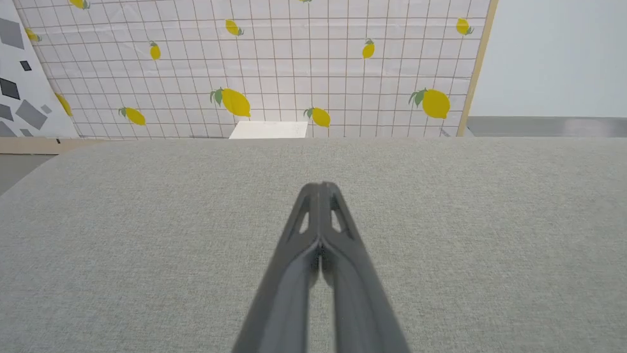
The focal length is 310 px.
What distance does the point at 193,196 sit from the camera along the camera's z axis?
0.33 m

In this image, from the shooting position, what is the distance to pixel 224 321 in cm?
22.0

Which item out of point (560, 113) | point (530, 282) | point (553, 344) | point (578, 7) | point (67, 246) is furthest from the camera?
point (560, 113)

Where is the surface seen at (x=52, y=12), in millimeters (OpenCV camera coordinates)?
(-714, -448, 799)

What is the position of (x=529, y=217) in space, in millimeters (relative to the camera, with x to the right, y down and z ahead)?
(205, 39, 295)

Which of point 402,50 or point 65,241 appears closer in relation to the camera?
point 65,241

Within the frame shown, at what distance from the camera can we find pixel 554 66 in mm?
1003

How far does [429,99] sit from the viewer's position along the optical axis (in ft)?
2.96

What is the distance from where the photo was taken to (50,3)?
30.89 inches

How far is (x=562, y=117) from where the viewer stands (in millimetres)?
1110

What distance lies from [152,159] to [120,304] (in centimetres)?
22.5

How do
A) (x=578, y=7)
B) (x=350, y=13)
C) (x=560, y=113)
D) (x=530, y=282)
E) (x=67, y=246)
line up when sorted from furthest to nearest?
1. (x=560, y=113)
2. (x=578, y=7)
3. (x=350, y=13)
4. (x=67, y=246)
5. (x=530, y=282)

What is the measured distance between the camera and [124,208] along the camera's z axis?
324 mm

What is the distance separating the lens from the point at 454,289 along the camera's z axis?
23.6cm

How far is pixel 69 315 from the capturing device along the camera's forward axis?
22.6cm

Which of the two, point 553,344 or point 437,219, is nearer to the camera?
point 553,344

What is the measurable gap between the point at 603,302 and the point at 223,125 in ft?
3.12

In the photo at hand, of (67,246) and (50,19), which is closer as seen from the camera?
(67,246)

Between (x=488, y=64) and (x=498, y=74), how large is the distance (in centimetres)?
5.6

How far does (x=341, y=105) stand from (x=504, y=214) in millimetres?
685

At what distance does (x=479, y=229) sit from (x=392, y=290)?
0.11 m

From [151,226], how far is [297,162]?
177mm

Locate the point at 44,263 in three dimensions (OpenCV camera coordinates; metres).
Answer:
(-0.241, 0.078, 0.267)
